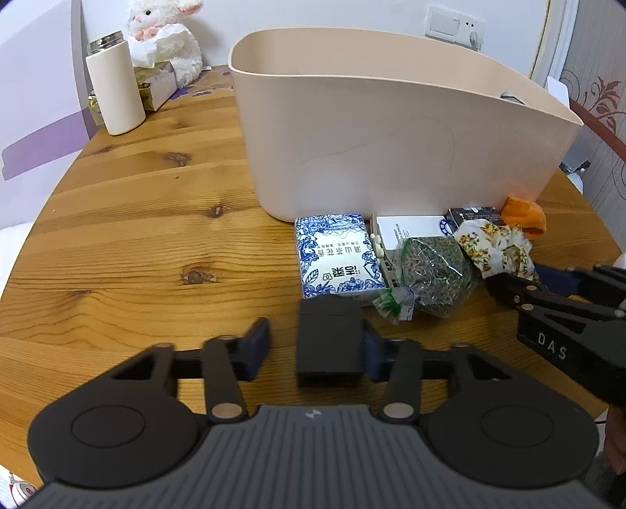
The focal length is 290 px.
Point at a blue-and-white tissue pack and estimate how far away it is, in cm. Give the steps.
Pixel: (338, 257)
Opposite edges: (298, 258), (372, 249)
Size in the image = √((372 − 298)² + (258 − 249)²) = 75 px
Real size ≈ 4.7 cm
Depth = focal length × real size / size in the image = 290 × 4.7 / 75 = 18.2 cm
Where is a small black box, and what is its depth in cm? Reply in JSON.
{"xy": [328, 345], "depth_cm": 13.0}
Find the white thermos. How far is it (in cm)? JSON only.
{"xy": [116, 86], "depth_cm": 27.6}
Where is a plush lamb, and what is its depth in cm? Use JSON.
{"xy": [164, 35], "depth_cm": 34.6}
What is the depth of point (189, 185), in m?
0.253
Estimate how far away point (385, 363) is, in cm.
9.8
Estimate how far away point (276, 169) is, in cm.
17.9
